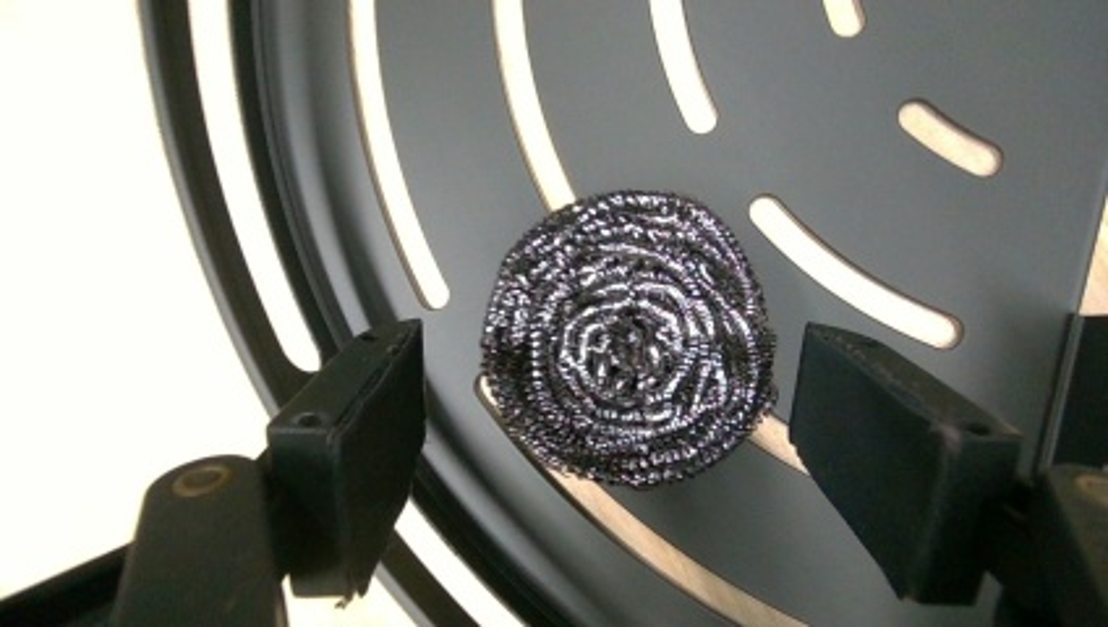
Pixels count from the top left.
> Tell me how wide the steel wool scourer @ (628,338) is.
54 millimetres
